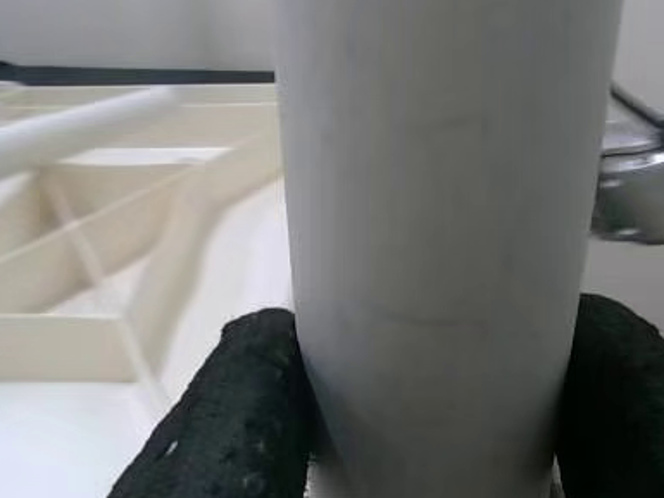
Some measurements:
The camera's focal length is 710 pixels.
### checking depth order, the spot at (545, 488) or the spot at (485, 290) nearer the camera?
The spot at (485, 290) sits closer.

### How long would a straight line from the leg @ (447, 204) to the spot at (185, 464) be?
Roughly 1.3 inches.

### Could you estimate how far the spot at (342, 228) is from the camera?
The camera is 2.7 inches from the spot at (342, 228).

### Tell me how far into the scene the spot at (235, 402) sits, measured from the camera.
2.8 inches or so.

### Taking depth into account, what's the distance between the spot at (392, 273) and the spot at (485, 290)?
The distance is about 0.4 inches.

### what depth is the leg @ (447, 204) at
It's 2.5 inches away.

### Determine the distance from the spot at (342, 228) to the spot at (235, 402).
Just about 0.8 inches.

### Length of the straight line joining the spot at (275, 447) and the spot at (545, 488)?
I'd say 1.6 inches.

